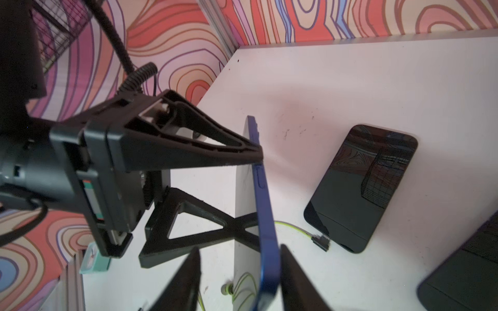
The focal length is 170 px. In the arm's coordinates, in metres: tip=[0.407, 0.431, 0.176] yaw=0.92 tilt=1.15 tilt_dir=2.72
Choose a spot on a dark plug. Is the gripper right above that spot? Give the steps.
Dark plug: pixel (320, 239)
Spot straight below the gripper: (300, 274)
Gap right in the picture ≈ 0.031 m
Gap up in the picture ≈ 0.032 m
Picture right, in the arm's axes = (cos(yaw), sin(yaw)) = (cos(0.92), sin(0.92)) = (0.606, 0.796)
Picture up, in the arm's axes = (-sin(yaw), cos(yaw)) = (-0.796, 0.606)
Move = gap right · picture right + gap up · picture up = 0.031 · (0.606, 0.796) + 0.032 · (-0.796, 0.606) = (-0.007, 0.044) m
New position = tip + move = (0.407, 0.431) + (-0.007, 0.044) = (0.400, 0.475) m
Distance to move = √((-0.007)² + 0.044²) = 0.045 m
Lined up (within 0.02 m)? 0.045 ≥ 0.02, so no
